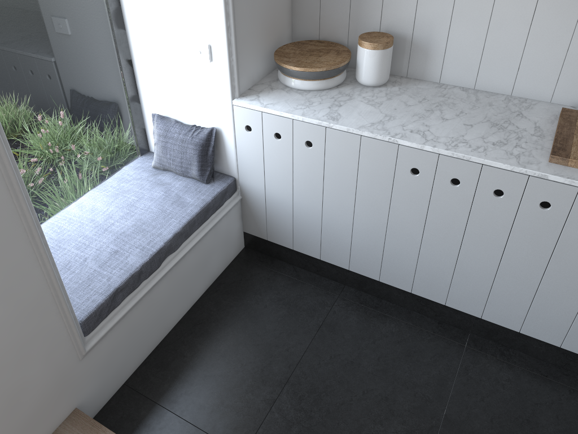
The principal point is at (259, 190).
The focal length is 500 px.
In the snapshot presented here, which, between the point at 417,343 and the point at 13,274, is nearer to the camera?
the point at 13,274

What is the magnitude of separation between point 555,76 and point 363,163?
854 millimetres

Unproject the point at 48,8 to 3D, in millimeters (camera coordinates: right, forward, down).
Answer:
(-845, 1983, -723)

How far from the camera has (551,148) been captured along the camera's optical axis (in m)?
1.81

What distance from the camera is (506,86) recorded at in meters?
2.15

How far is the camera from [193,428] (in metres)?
1.94

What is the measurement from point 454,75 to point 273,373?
1.53 m

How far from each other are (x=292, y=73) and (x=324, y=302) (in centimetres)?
110

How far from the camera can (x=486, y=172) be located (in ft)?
5.87

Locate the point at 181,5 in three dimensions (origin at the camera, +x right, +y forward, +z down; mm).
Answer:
(-336, 2111, -779)

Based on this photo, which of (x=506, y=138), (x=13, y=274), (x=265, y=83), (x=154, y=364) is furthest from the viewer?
(x=265, y=83)

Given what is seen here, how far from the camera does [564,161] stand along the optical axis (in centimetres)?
171

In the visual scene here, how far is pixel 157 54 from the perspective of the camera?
233cm

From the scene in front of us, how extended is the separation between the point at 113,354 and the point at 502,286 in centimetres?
158

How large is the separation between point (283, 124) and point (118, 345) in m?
1.14

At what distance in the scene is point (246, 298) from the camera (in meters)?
2.46

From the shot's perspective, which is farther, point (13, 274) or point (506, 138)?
point (506, 138)

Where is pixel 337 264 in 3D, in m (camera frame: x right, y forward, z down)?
(0.38, 2.44, 0.36)

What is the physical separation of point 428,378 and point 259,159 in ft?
3.91

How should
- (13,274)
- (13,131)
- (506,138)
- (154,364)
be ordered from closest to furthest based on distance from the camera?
(13,274), (506,138), (13,131), (154,364)

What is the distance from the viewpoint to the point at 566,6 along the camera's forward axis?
6.18 ft

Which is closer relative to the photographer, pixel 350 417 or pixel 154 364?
pixel 350 417

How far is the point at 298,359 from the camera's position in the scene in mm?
2167
